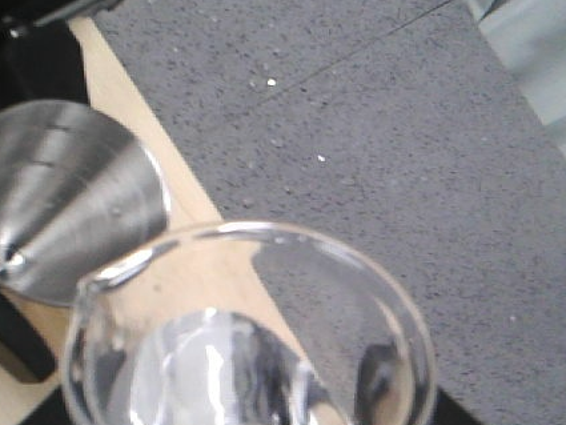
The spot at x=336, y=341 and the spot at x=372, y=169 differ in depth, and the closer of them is the spot at x=336, y=341.
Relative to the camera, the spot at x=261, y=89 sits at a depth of 401 millimetres.
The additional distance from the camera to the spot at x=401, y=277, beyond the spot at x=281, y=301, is 308 millimetres.
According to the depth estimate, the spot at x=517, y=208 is 502 millimetres from the camera.
